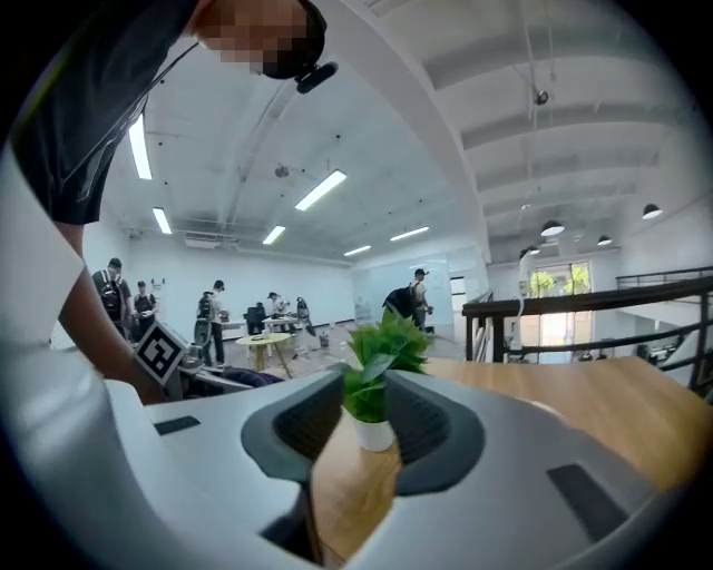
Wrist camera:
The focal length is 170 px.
Query: how much further back is the surface at (x=283, y=172) compared to the plant @ (x=381, y=355)
No need to be exact.
Result: 163 cm.
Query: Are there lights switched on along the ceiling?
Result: Yes, several long ceiling lights are on.
Query: Depth reading at the surface at (x=389, y=300)? No need to be exact.
Result: 210 cm.
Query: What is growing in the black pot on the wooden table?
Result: The pot is white; it holds a leafy green plant.
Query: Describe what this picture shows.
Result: A fisheye view from a gripper shows its dark-padded jaws around a small potted plant on a wooden table, with a person leaning in at the left and several people working in a large white room behind.
